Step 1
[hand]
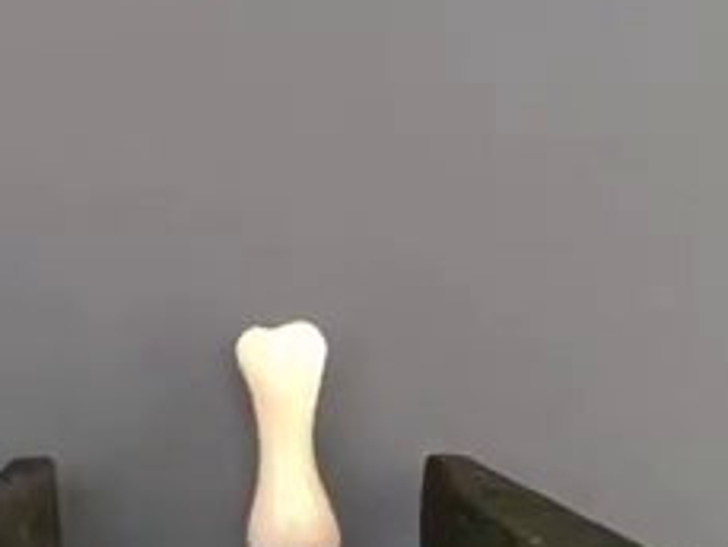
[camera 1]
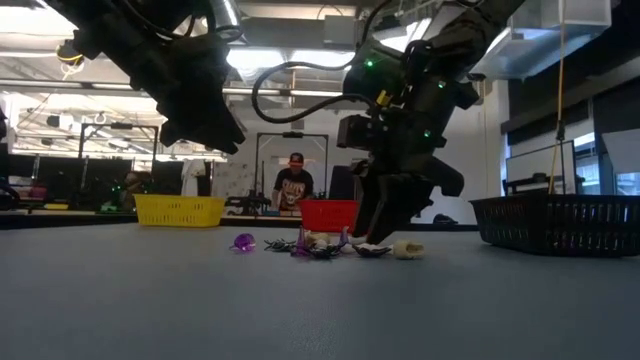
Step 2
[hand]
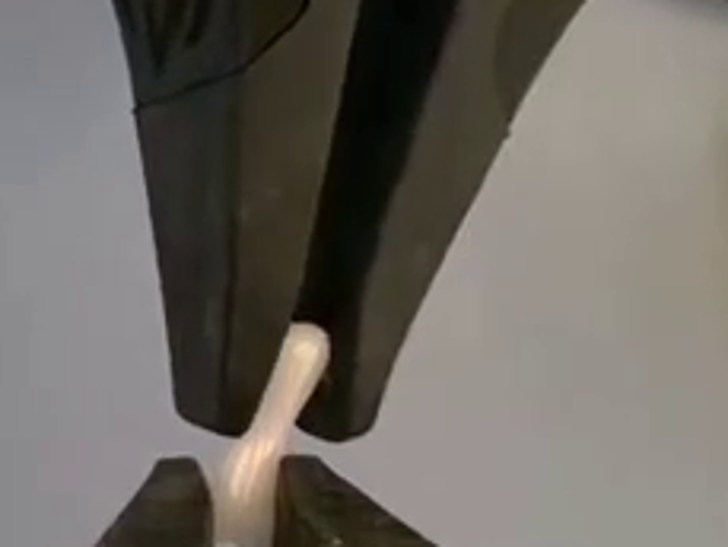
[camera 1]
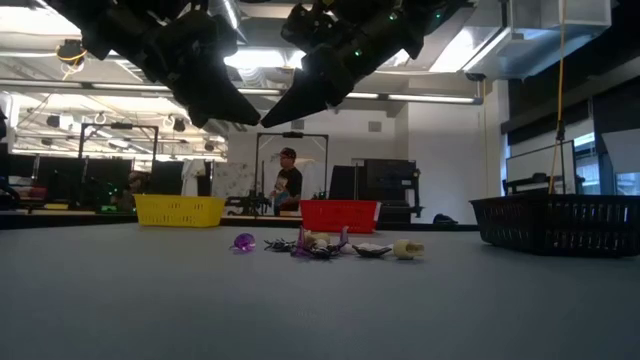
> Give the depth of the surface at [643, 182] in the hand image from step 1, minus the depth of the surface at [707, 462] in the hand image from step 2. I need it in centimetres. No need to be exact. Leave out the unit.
-20
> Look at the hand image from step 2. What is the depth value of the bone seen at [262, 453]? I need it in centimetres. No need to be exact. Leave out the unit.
10
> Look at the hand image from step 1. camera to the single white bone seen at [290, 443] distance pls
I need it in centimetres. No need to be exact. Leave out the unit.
11
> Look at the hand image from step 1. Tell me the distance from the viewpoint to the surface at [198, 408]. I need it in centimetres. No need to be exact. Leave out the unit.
11
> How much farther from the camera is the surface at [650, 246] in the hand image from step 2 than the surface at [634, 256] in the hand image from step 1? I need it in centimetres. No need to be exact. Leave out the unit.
25
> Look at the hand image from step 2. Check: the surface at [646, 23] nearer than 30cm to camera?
no
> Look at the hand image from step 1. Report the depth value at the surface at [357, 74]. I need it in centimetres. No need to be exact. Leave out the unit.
12
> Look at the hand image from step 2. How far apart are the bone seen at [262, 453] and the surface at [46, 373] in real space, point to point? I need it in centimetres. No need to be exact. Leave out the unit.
17
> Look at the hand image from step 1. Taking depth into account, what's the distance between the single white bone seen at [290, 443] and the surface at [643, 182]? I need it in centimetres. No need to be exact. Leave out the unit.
5
